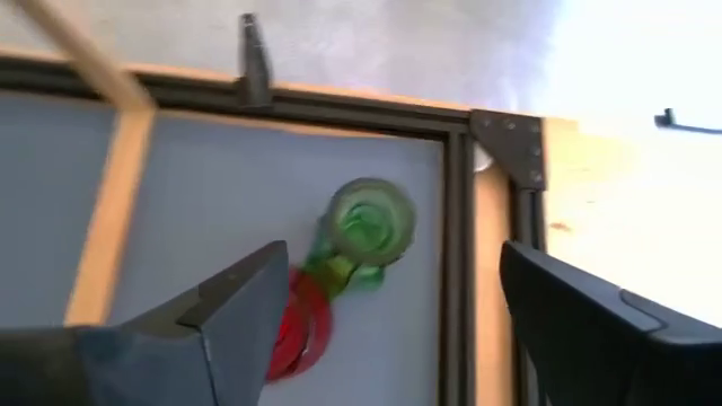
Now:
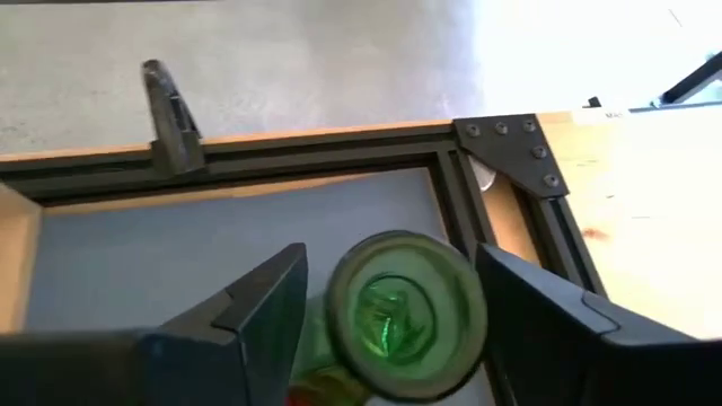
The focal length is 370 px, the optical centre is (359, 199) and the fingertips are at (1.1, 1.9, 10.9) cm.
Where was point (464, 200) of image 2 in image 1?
[460, 174]
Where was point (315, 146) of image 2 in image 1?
[356, 106]
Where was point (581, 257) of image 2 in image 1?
[537, 239]
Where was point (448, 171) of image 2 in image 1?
[454, 149]
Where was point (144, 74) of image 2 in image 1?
[242, 25]
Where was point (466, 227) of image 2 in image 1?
[455, 195]
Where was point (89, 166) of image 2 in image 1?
[195, 87]
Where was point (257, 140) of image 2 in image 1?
[315, 92]
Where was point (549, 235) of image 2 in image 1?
[520, 217]
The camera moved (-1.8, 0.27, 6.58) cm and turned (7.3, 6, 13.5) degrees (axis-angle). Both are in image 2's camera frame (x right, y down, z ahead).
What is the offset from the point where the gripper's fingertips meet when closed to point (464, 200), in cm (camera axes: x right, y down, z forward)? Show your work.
In image 1: (460, 174)
Lens distortion: small
With the camera's turn undone = (460, 174) rotated by (-7.3, -6, -13.5) degrees = (416, 203)
Shift in x = 416 - 464 = -48 px
Pixels from centre = 416 - 359 = 57 px
Depth = (focal length × move right - pixels from centre × move ahead) / shift = (370 × (-1.8) - 57 × 6.58) / (-48) = (-666 - 375.06) / (-48) = -1041.06 / (-48) = 21.7 cm
Right of the camera = (x - centre x) × depth / focal length = (464 - 359) × 21.7 / 370 = 6.2 cm
Down from the camera = (y - centre y) × depth / focal length = (200 - 199) × 21.7 / 370 = 0.1 cm
From the fingertips = (right, down, depth) - fingertips = (6.2, 0.1, 21.7) - (1.1, 1.9, 10.9) = (5.1, -1.8, 10.8) cm
Between the fingers? no
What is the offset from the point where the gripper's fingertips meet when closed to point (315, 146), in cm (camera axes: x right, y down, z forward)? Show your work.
In image 1: (356, 106)
Lens distortion: small
With the camera's turn undone = (356, 106) rotated by (-7.3, -6, -13.5) degrees = (302, 162)
Shift in y = 162 - 146 = 16 px
Pixels from centre = 162 - 199 = -37 px
Depth = (focal length × move down - pixels from centre × move ahead) / shift = (370 × 0.27 - (-37) × 6.58) / 16 = (99.9 - (-243.46)) / 16 = 343.36 / 16 = 21.5 cm
Right of the camera = (x - centre x) × depth / focal length = (315 - 359) × 21.5 / 370 = -2.6 cm
Down from the camera = (y - centre y) × depth / focal length = (146 - 199) × 21.5 / 370 = -3.1 cm
From the fingertips = (right, down, depth) - fingertips = (-2.6, -3.1, 21.5) - (1.1, 1.9, 10.9) = (-3.7, -5.0, 10.6) cm
Between the fingers? no
